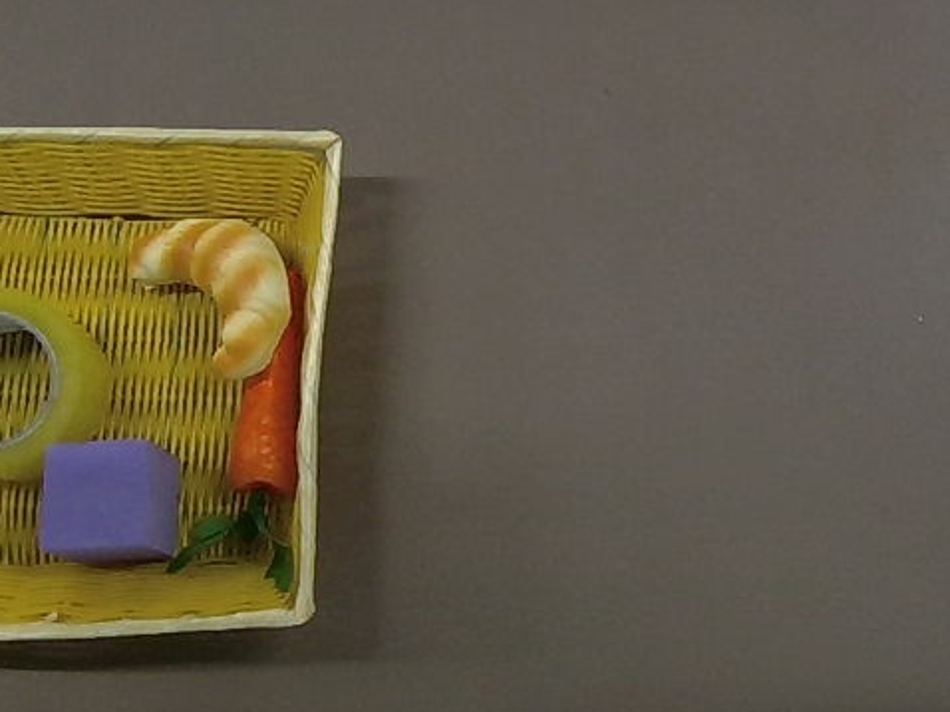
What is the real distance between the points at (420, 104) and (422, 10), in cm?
6.7
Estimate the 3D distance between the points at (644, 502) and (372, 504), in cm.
17.3
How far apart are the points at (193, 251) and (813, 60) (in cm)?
42.0
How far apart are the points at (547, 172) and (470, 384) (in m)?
0.149
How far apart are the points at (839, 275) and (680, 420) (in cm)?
14.1
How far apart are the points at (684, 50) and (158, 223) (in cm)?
36.3
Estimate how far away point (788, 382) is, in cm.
88.1
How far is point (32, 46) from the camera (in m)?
0.897
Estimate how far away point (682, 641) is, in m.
0.857
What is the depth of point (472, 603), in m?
0.858
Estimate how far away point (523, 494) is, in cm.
86.7
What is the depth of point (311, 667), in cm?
84.9
